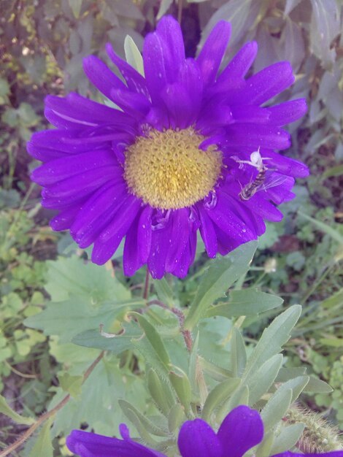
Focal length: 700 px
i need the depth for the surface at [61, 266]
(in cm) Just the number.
25.0
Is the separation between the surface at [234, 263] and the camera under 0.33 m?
yes
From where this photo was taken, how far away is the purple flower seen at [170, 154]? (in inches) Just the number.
7.1
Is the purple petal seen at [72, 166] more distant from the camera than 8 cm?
yes
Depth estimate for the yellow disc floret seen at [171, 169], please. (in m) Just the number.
0.182
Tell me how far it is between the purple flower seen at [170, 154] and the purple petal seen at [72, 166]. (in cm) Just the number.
2.6
